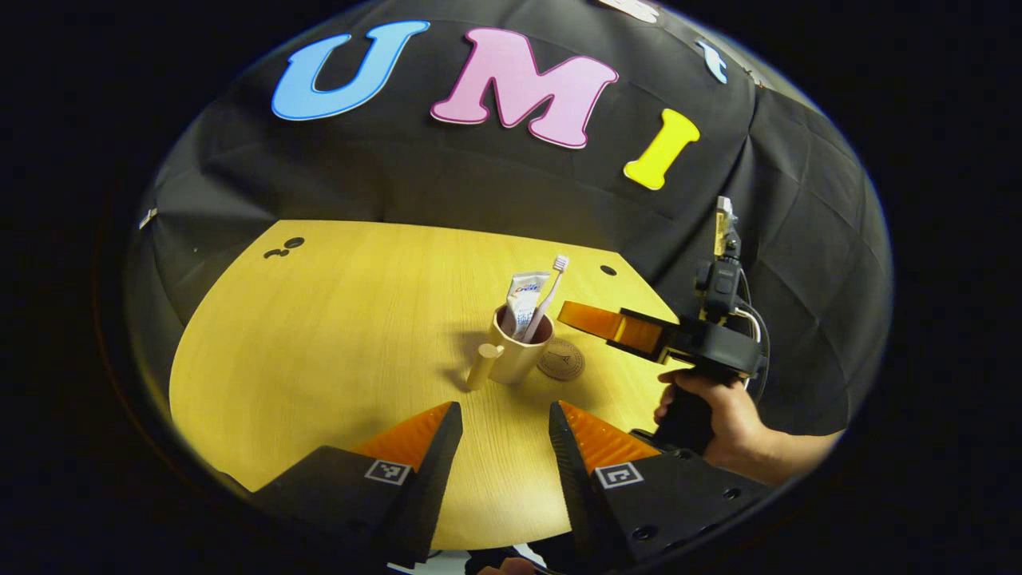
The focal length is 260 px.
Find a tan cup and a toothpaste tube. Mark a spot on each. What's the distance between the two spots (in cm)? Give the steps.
Tan cup: at (520, 358), depth ≈ 30.3 cm
Toothpaste tube: at (527, 282), depth ≈ 29.3 cm
Gap across the image ≈ 10.5 cm
Depth gap = 30.3 - 29.3 = 1.0 cm
Total distance = √(gap across the image² + depth gap²) = √(10.5² + 1.0²) = 10.5 cm
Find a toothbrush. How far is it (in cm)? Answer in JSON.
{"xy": [562, 258], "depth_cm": 30.7}
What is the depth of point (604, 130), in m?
0.45
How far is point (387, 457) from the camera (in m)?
0.08
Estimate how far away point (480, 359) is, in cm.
26.4
